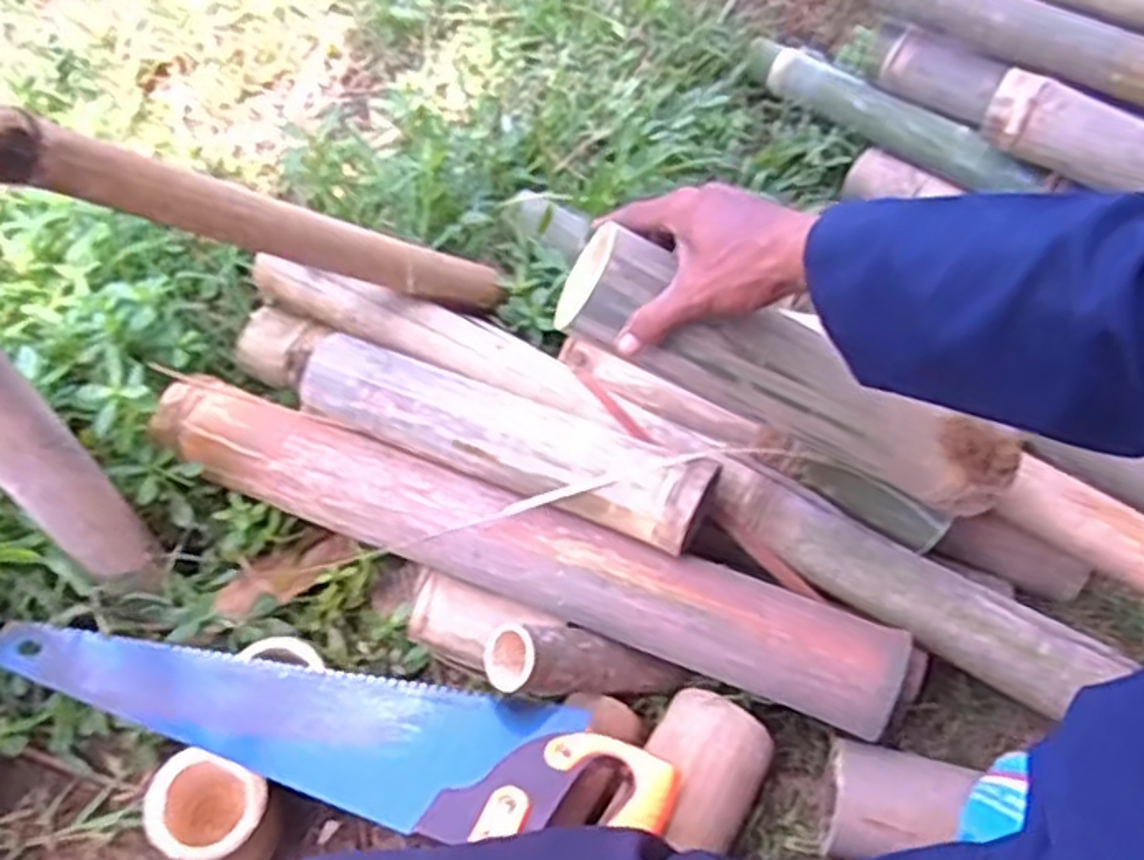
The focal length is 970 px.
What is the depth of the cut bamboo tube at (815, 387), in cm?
66.6
